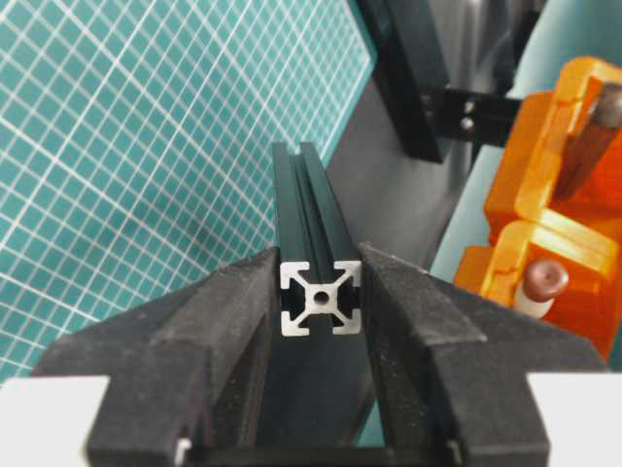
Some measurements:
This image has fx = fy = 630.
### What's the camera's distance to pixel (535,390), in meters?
0.078 m, roughly.

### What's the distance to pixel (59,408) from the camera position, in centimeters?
Roughly 7.3 cm from the viewpoint.

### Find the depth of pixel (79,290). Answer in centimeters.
The camera is 28.2 cm from pixel (79,290).

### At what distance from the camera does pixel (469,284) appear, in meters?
Approximately 0.343 m.

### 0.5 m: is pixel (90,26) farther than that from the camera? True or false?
False

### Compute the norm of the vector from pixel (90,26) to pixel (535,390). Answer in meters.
0.234 m or so.

